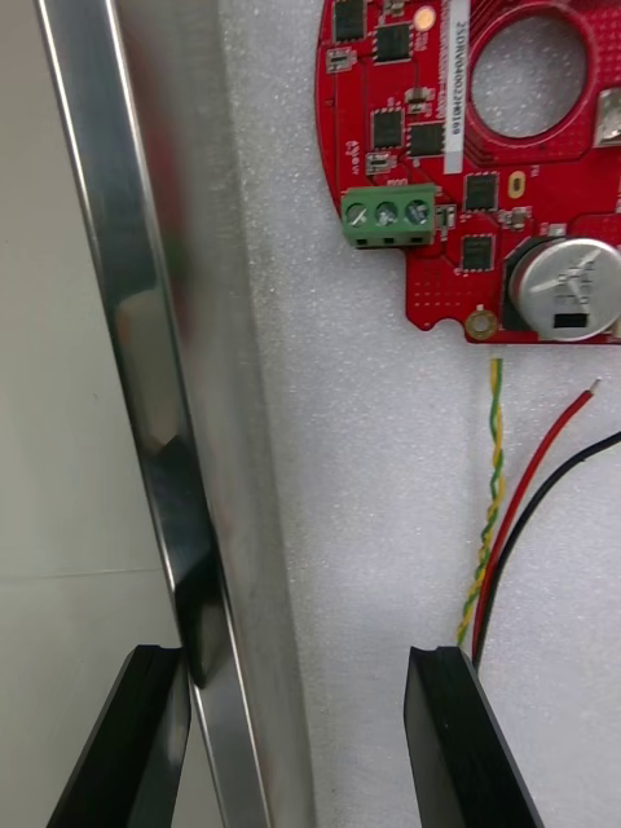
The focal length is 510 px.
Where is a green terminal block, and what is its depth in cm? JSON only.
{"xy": [365, 216], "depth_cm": 8.6}
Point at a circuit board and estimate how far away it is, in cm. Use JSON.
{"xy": [401, 139], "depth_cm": 9.3}
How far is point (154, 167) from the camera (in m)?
0.077
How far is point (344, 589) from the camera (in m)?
0.125
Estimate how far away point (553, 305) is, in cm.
8.0
